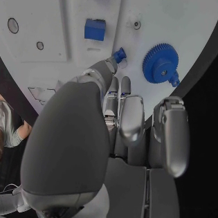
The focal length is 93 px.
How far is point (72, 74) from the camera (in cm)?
16.4
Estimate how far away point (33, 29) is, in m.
0.095
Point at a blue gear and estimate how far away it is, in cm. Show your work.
Pixel: (158, 64)
Opposite edges: (160, 43), (160, 82)
Apparent size = 82 - 43 = 39 px
Actual size ~ 5.0 cm
Distance = focal length * actual size / apparent size = 93 * 5.0 / 39 = 11.9 cm
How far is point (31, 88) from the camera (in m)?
0.167
